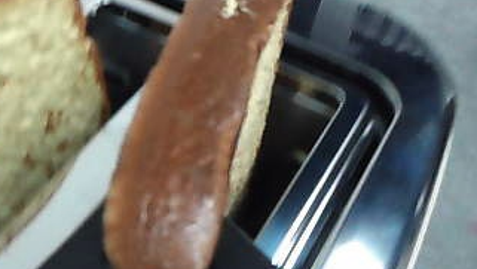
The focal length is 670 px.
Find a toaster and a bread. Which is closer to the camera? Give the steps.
Toaster: pixel (400, 165), depth ≈ 18.6 cm
Bread: pixel (189, 165), depth ≈ 9.2 cm
Comparison: 9.2 < 18.6
Answer: bread
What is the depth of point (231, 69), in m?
0.10
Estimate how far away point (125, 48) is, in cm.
23.3
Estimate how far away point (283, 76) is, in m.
0.22
